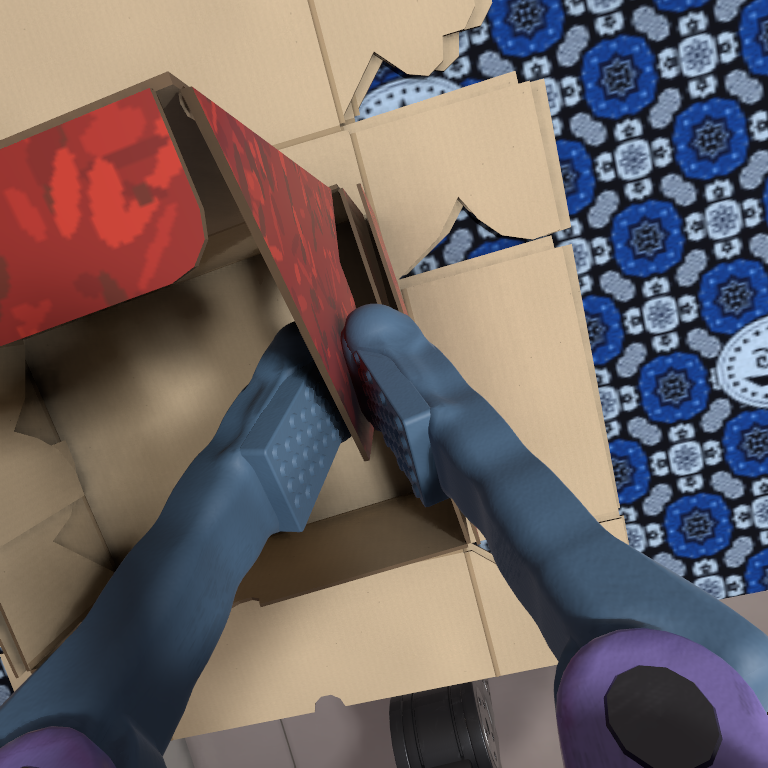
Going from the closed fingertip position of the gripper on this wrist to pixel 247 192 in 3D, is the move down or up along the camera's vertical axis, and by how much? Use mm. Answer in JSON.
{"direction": "up", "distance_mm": 19}

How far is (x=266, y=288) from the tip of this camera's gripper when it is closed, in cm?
12.5

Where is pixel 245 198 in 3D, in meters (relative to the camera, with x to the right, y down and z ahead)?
(-0.017, -0.023, 0.070)

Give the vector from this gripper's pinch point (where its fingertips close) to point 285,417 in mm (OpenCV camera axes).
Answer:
(-10, 11, -31)

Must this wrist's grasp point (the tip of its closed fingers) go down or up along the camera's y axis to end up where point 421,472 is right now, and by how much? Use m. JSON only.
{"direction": "down", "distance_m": 0.021}

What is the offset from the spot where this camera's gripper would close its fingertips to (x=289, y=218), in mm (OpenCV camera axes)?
(-8, -23, -40)

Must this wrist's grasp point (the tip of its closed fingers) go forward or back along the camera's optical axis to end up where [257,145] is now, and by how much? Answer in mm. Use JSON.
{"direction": "back", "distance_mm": 52}

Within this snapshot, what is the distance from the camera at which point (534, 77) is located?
0.232 m

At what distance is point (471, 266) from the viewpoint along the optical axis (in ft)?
0.799

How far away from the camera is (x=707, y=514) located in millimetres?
258

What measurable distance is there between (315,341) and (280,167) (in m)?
0.031

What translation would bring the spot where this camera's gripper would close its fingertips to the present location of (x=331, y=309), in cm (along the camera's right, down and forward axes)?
(-0.3, -1.1, -1.5)

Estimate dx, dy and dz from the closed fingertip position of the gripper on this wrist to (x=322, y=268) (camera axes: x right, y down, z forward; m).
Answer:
(-0.005, -0.019, -0.016)

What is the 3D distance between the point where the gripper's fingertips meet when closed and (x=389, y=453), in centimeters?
12.6

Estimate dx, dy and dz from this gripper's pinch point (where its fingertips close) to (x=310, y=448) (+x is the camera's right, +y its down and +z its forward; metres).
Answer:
(-0.006, 0.018, -0.023)

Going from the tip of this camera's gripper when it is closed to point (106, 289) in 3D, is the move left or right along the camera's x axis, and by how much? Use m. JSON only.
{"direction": "left", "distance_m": 0.022}

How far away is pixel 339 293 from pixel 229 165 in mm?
72

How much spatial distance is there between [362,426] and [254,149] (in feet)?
0.216

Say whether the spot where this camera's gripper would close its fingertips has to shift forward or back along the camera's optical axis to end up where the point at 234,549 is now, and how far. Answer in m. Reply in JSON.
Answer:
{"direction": "back", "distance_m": 0.039}

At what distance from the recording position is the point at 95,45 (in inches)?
9.31
